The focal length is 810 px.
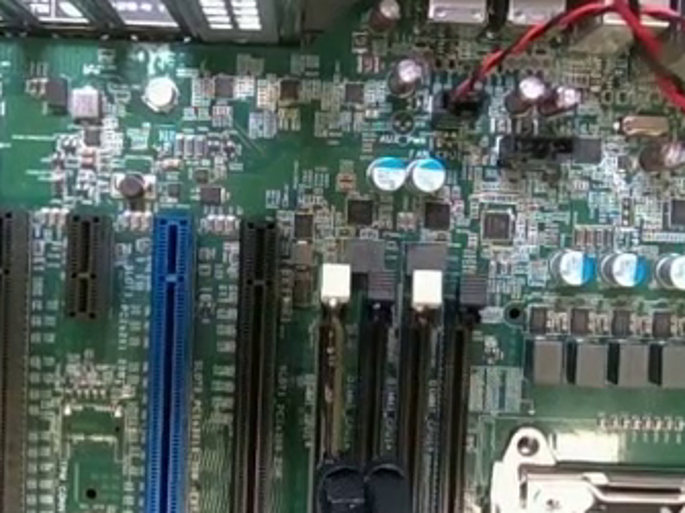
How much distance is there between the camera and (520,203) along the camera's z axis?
19.9 cm

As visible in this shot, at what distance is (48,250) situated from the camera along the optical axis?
0.193 m

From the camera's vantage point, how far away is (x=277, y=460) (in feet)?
0.645

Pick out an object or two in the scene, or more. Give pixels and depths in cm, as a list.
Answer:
- processor socket (647, 479): 19.9 cm

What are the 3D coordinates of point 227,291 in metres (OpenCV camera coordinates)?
(-0.028, 0.009, 0.196)

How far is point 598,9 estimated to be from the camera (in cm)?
14.7

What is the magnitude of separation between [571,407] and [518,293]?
0.103 feet

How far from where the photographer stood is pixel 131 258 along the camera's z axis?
0.194 metres

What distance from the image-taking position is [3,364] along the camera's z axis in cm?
18.5

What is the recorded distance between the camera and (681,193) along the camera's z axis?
202 millimetres

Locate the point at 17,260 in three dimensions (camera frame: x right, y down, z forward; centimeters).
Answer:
(-7.7, 0.1, 18.6)

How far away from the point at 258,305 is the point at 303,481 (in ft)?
0.151

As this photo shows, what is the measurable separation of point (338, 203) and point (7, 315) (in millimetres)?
83

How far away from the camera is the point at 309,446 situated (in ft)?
0.646

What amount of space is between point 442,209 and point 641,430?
0.241ft
